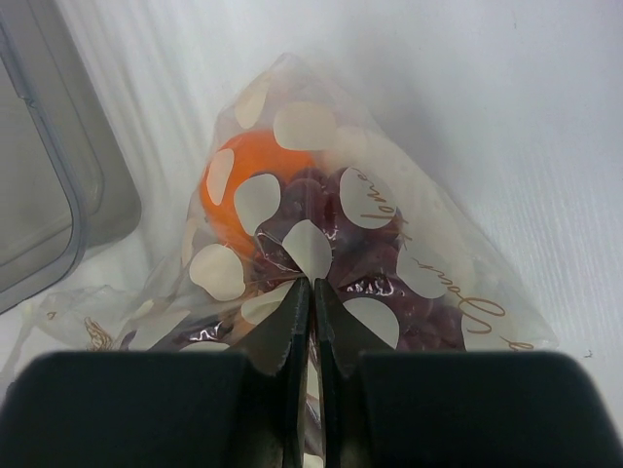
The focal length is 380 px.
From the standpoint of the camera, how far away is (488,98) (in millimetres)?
227

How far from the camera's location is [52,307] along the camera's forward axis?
327 millimetres

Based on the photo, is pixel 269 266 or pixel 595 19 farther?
pixel 595 19

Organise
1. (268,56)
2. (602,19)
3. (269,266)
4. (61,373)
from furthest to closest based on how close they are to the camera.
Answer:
(268,56), (602,19), (269,266), (61,373)

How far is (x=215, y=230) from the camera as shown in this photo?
17.9 cm

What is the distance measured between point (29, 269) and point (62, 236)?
5.2 centimetres

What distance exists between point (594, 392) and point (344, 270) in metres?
0.130

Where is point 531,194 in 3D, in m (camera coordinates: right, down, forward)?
(0.130, -0.026, 0.227)

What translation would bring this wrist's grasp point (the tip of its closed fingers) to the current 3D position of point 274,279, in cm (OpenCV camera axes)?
(-1.6, -0.2, 1.3)

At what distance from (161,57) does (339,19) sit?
137mm

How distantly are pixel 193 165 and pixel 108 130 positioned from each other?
0.082 meters

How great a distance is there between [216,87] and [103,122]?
4.11 inches

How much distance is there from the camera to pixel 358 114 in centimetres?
24.8

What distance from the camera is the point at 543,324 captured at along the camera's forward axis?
0.231m

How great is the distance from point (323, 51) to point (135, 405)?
25.9 centimetres

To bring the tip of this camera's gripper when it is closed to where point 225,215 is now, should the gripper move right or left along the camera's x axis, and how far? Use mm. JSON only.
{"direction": "left", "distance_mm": 40}

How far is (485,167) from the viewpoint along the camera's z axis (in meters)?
0.232

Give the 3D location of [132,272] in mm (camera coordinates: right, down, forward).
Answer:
(-150, 28, 312)

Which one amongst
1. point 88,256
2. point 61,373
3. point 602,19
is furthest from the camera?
point 88,256

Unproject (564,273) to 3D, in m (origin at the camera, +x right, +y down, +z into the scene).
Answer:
(0.149, 0.021, 0.227)

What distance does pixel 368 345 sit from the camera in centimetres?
8.4

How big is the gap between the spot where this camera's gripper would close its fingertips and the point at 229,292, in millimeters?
40

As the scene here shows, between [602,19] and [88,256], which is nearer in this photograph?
[602,19]

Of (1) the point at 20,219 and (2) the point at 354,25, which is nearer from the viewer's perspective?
(2) the point at 354,25

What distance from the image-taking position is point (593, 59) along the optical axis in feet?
0.691

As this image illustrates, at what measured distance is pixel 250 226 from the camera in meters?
0.168

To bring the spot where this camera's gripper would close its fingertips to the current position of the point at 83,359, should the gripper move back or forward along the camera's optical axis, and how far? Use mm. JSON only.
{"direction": "back", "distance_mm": 115}
